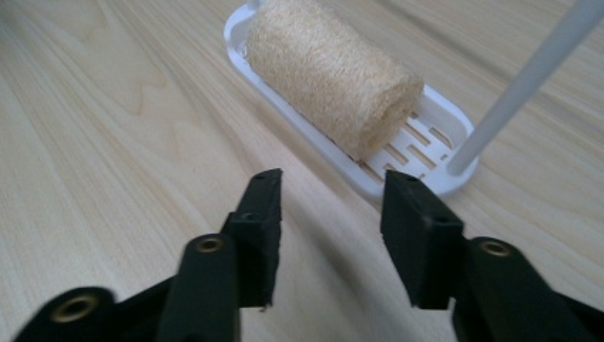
Quick one: depth of the roll at (331, 70)?
Answer:
132mm
If you measured straight from the roll at (331, 70) to the tray at (371, 183) with a ruler, what would you get?
Answer:
55mm
Range to the point at (495, 309)?
Answer:
52mm
